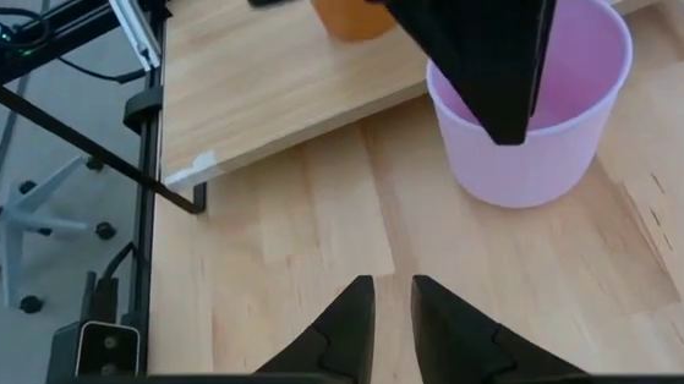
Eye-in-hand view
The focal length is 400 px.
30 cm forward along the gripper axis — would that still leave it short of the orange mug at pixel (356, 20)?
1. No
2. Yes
1. No

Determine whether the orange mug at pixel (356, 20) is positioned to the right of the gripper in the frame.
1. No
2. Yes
1. No

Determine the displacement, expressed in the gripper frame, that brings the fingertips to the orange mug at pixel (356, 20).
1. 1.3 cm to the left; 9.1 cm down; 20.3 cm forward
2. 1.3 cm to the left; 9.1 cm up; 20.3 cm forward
2. 1.3 cm to the left; 9.1 cm up; 20.3 cm forward

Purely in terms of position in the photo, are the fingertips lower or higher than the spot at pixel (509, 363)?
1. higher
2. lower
1. higher

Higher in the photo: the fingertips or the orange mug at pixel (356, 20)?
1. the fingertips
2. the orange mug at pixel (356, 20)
2. the orange mug at pixel (356, 20)

